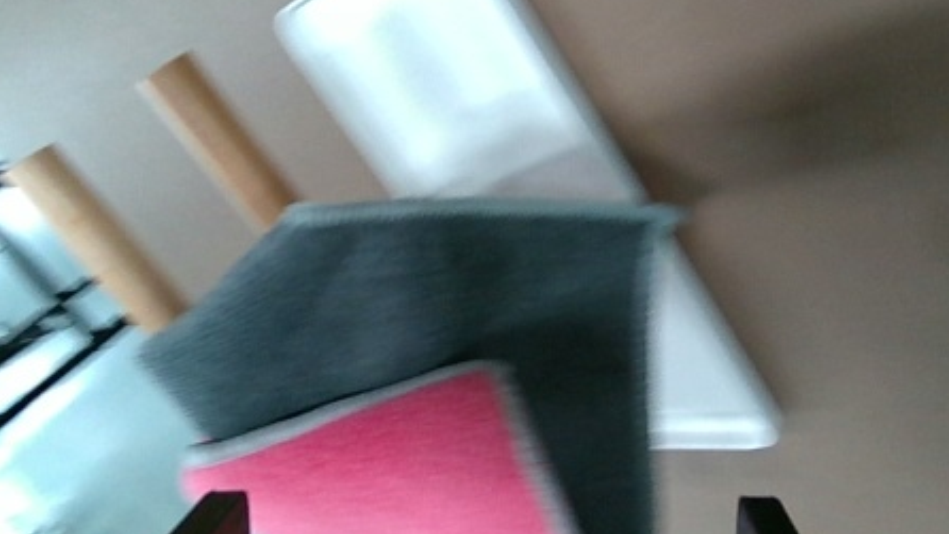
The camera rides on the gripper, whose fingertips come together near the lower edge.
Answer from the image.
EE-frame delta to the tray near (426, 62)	left 3 cm, up 10 cm, forward 14 cm
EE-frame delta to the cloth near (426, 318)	left 2 cm, up 2 cm, forward 6 cm
